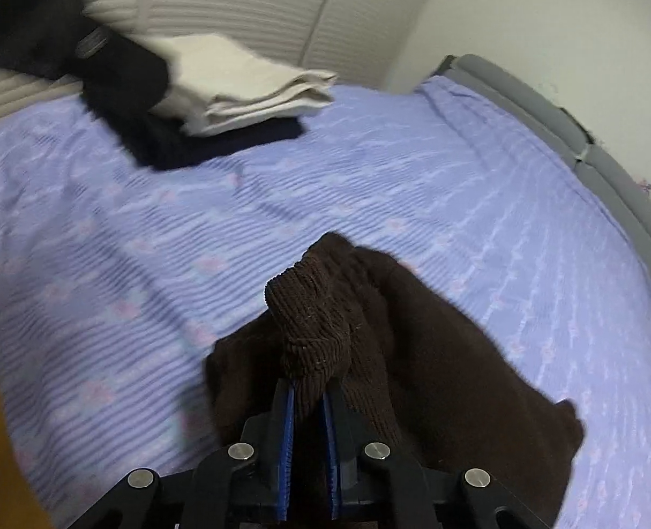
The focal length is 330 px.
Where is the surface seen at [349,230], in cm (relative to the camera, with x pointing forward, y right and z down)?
(35.8, 2.6, -3.7)

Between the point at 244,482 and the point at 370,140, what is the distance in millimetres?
599

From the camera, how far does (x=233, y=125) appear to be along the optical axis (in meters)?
0.341

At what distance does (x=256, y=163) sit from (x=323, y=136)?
17.2 cm

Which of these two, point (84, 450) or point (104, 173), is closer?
point (84, 450)

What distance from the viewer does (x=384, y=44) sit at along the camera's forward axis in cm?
185.4

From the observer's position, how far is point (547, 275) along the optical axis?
50.4 cm

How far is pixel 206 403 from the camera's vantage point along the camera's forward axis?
0.636 feet

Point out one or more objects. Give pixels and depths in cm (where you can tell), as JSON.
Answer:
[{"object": "bed cover", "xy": [114, 250], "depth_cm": 24.4}, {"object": "brown pants", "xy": [436, 357]}]

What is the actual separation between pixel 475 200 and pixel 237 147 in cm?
44.3

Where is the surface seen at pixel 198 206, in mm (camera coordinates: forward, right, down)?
(311, -126, -61)

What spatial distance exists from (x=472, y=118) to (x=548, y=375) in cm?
124.4

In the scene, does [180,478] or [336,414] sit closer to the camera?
[180,478]

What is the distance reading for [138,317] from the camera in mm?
215

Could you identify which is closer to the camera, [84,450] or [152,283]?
[84,450]

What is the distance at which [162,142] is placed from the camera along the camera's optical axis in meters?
0.324

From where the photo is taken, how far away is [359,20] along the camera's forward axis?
1522 millimetres

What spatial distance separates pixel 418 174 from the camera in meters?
0.552
